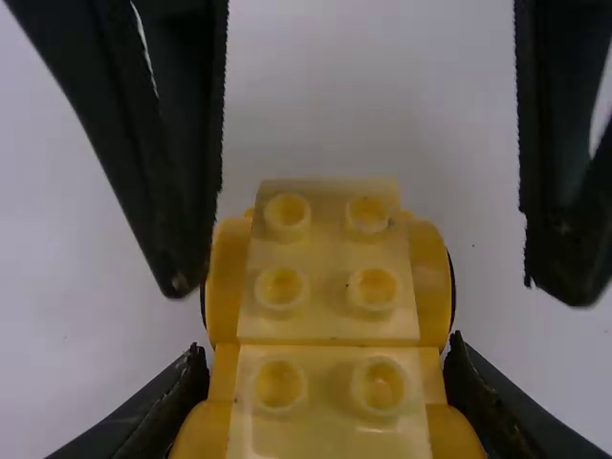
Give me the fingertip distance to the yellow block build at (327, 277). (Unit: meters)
0.035
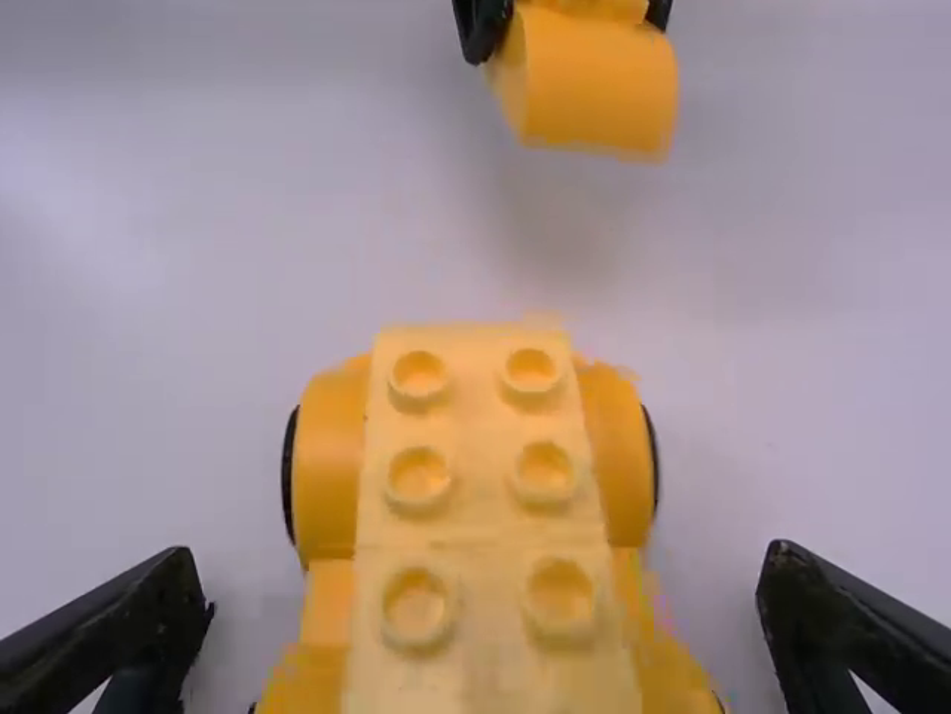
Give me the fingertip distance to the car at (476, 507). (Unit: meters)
0.027
